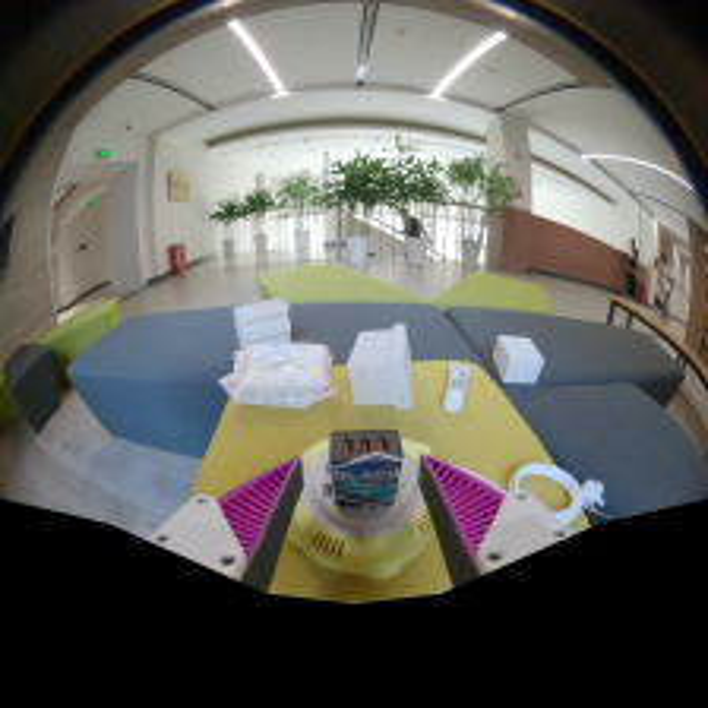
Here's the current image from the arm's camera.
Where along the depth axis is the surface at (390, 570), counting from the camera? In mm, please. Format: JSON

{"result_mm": 161}

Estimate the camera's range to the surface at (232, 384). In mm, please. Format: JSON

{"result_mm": 344}

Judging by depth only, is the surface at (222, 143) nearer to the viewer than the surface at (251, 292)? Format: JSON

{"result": false}

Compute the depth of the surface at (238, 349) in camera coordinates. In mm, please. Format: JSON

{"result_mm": 611}

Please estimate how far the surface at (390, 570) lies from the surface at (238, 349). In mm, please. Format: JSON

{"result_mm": 569}

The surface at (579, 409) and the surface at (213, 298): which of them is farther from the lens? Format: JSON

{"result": "surface at (213, 298)"}

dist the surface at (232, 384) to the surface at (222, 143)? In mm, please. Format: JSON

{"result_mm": 7051}

